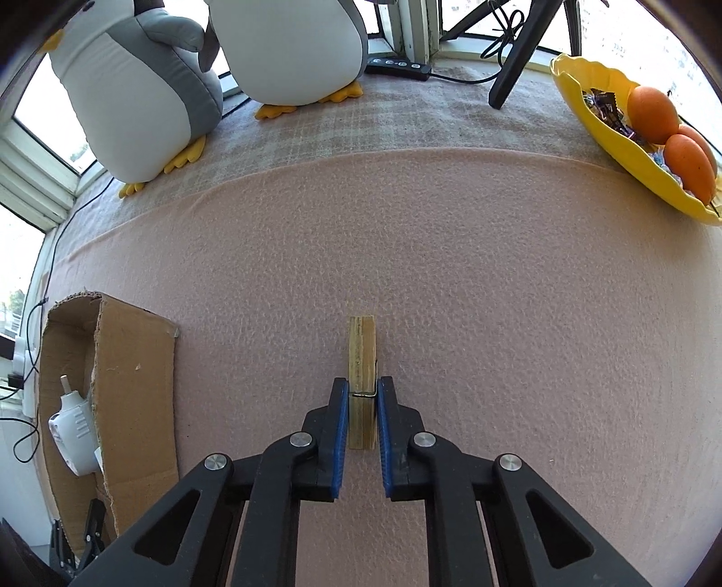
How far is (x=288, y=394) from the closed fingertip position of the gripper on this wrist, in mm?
41

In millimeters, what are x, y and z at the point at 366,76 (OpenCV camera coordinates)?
(4, -242, 208)

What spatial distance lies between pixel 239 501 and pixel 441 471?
5.7cm

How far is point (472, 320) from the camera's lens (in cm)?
13.1

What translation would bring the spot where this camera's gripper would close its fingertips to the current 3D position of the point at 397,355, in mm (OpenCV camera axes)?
(16, -16, 4)

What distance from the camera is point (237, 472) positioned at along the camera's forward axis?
0.07 metres

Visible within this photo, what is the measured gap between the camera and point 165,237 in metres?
0.19

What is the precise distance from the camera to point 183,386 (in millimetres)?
149

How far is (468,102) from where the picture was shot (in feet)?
0.58

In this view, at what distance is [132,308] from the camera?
0.12 m

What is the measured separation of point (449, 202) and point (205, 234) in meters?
0.17

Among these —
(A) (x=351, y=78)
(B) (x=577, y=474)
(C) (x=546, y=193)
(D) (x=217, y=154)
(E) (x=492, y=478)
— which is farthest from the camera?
(D) (x=217, y=154)

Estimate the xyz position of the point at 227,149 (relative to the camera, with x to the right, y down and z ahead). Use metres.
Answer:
(-0.127, -0.154, 0.206)

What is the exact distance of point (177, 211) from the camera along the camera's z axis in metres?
0.19

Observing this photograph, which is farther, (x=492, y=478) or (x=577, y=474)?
(x=577, y=474)

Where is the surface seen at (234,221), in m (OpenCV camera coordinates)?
(-0.090, -0.065, 0.174)

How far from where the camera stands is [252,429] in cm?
13.5

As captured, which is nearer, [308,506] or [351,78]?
[308,506]

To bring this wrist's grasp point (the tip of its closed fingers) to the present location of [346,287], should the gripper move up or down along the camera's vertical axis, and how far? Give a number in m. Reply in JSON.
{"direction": "up", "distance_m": 0.051}

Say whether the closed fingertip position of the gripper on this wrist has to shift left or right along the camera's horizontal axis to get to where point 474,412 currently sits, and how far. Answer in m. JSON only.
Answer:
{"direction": "right", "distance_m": 0.052}

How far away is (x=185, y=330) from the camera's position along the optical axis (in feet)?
0.52

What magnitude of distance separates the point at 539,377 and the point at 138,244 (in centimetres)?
32.6

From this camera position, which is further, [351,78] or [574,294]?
[351,78]

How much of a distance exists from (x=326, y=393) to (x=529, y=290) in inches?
4.68

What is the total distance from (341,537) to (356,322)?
0.12 meters

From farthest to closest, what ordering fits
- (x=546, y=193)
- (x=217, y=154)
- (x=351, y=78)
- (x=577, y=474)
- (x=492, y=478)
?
(x=217, y=154) → (x=351, y=78) → (x=546, y=193) → (x=577, y=474) → (x=492, y=478)

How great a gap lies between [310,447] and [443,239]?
0.12 metres
